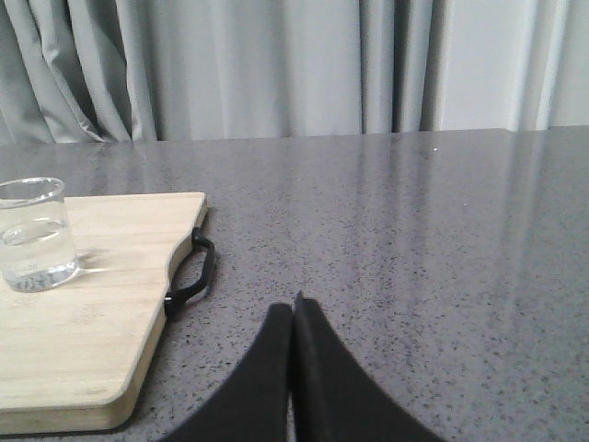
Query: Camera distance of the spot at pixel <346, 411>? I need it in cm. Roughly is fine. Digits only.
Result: 7
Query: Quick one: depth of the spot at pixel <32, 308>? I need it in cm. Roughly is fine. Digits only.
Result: 27
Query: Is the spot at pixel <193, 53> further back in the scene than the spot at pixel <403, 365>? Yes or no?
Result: yes
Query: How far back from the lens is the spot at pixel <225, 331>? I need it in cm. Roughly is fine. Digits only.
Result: 27
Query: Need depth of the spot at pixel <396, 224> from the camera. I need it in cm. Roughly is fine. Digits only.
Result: 41
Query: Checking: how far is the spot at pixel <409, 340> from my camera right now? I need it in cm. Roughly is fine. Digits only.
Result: 26
